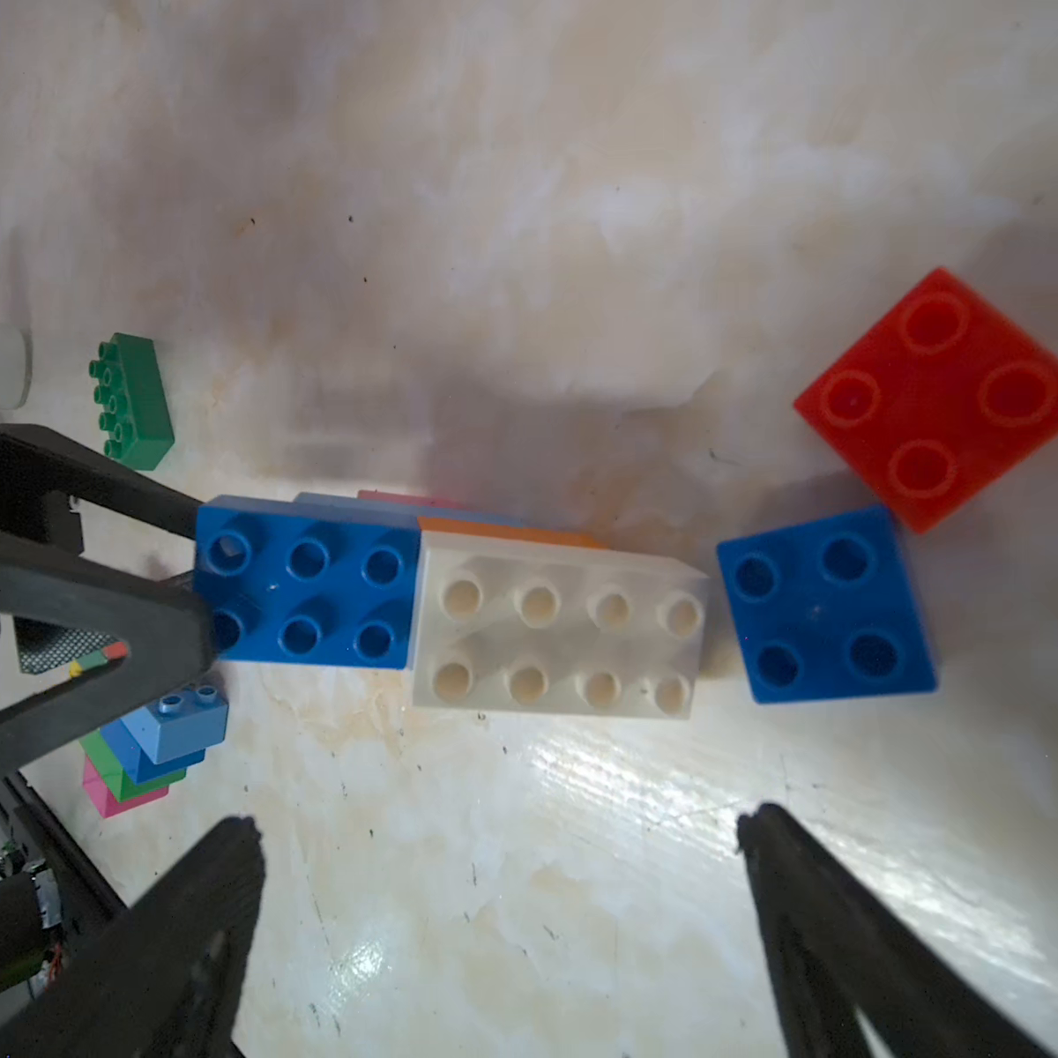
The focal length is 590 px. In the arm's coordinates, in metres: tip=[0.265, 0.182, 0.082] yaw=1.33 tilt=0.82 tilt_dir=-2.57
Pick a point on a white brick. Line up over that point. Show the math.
White brick: at (562, 634)
Going straight down, the gripper lands at: (686, 737)
Gap right in the picture ≈ -0.010 m
Gap up in the picture ≈ 0.028 m
Picture right, in the arm's axes = (cos(yaw), sin(yaw)) = (cos(1.33), sin(1.33)) = (0.238, 0.971)
Picture up, in the arm's axes = (-sin(yaw), cos(yaw)) = (-0.971, 0.238)
Move = gap right * picture right + gap up * picture up = -0.010 * (0.238, 0.971) + 0.028 * (-0.971, 0.238) = (-0.030, -0.003) m
Goal = tip + move = (0.265, 0.182) + (-0.030, -0.003) = (0.235, 0.179) m
Distance to move = sqrt((-0.030)^2 + (-0.003)^2) = 0.030 m
Lined up to begin with (within 0.02 m)? 0.030 >= 0.02, so no
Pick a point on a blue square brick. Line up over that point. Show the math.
Blue square brick: at (828, 605)
Going straight down, the gripper lands at: (686, 737)
Gap right in the picture ≈ 0.037 m
Gap up in the picture ≈ 0.035 m
Picture right, in the arm's axes = (cos(yaw), sin(yaw)) = (cos(1.33), sin(1.33)) = (0.238, 0.971)
Picture up, in the arm's axes = (-sin(yaw), cos(yaw)) = (-0.971, 0.238)
Move = gap right * picture right + gap up * picture up = 0.037 * (0.238, 0.971) + 0.035 * (-0.971, 0.238) = (-0.025, 0.044) m
Goal = tip + move = (0.265, 0.182) + (-0.025, 0.044) = (0.240, 0.226) m
Distance to move = sqrt((-0.025)^2 + 0.044^2) = 0.051 m
Lined up to begin with (within 0.02 m)? 0.051 >= 0.02, so no
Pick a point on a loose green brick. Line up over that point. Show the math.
Loose green brick: at (129, 402)
Going straight down, the gripper lands at: (686, 737)
Gap right in the picture ≈ -0.300 m
Gap up in the picture ≈ 0.119 m
Picture right, in the arm's axes = (cos(yaw), sin(yaw)) = (cos(1.33), sin(1.33)) = (0.238, 0.971)
Picture up, in the arm's axes = (-sin(yaw), cos(yaw)) = (-0.971, 0.238)
Move = gap right * picture right + gap up * picture up = -0.300 * (0.238, 0.971) + 0.119 * (-0.971, 0.238) = (-0.187, -0.263) m
Goal = tip + move = (0.265, 0.182) + (-0.187, -0.263) = (0.078, -0.081) m
Distance to move = sqrt((-0.187)^2 + (-0.263)^2) = 0.323 m
Lined up to begin with (within 0.02 m)? 0.323 >= 0.02, so no
